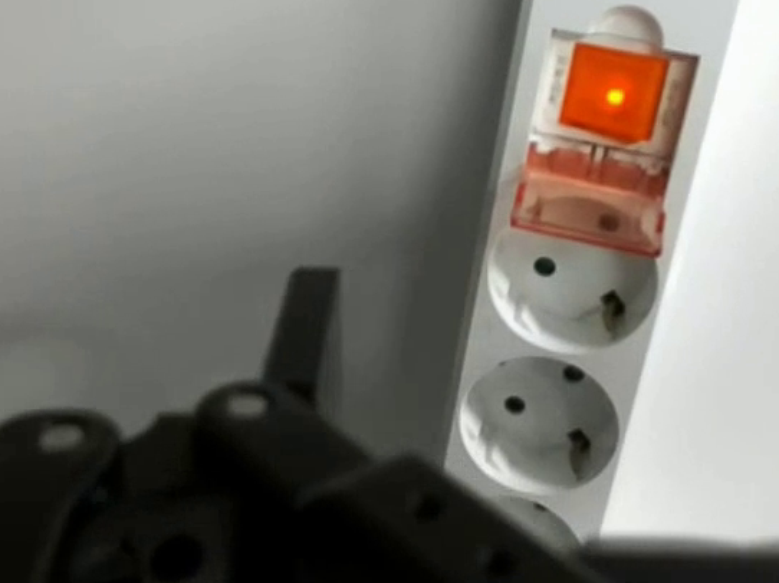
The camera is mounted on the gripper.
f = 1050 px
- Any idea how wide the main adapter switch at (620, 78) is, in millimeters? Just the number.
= 22
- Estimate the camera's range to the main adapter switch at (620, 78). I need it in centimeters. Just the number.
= 23.6
